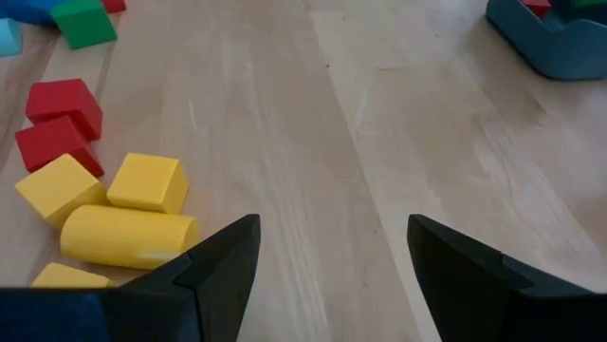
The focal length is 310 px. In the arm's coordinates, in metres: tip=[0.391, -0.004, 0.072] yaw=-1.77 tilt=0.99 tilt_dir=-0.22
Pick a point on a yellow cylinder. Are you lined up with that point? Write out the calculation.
Yellow cylinder: at (128, 236)
Going straight down, the gripper lands at: (320, 288)
Gap right in the picture ~ -0.099 m
Gap up in the picture ~ 0.016 m
Picture right, in the arm's axes = (cos(yaw), sin(yaw)) = (cos(-1.77), sin(-1.77)) = (-0.198, -0.980)
Picture up, in the arm's axes = (-sin(yaw), cos(yaw)) = (0.980, -0.198)
Move = gap right * picture right + gap up * picture up = -0.099 * (-0.198, -0.980) + 0.016 * (0.980, -0.198) = (0.035, 0.094) m
New position = tip + move = (0.391, -0.004) + (0.035, 0.094) = (0.426, 0.090) m
Distance to move = sqrt(0.035**2 + 0.094**2) = 0.100 m
Lined up (within 0.02 m)? 0.100 >= 0.02, so no
